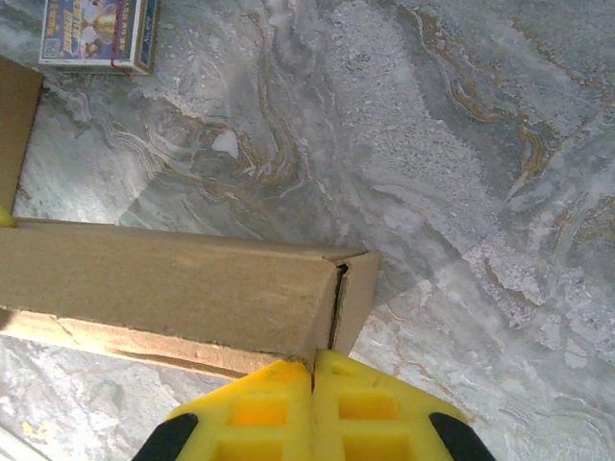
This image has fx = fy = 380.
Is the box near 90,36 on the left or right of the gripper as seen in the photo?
Left
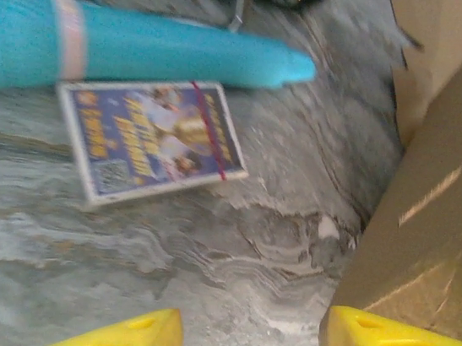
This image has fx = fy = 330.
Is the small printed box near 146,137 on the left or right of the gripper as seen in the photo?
Left
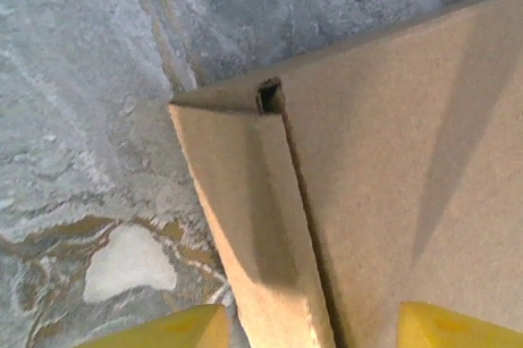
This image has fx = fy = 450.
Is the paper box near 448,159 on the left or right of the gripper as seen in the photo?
Right
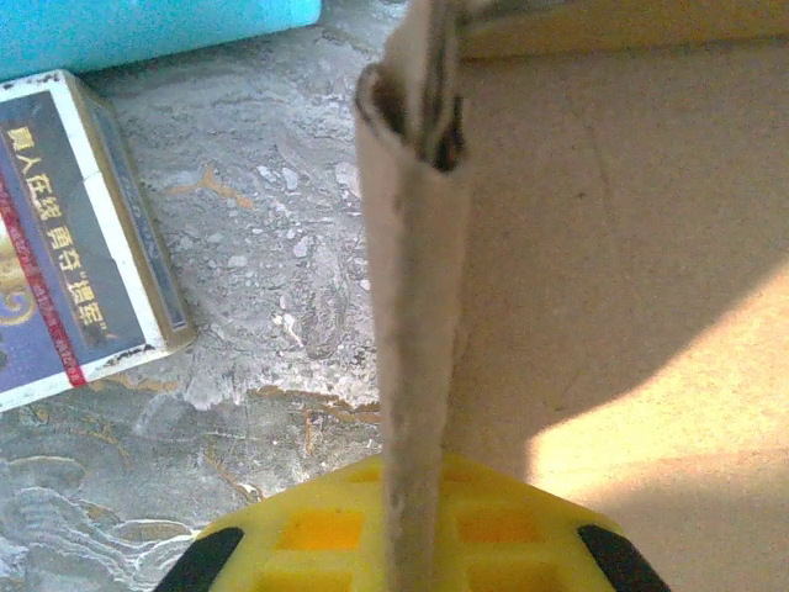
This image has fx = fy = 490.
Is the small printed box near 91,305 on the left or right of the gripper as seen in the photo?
Left
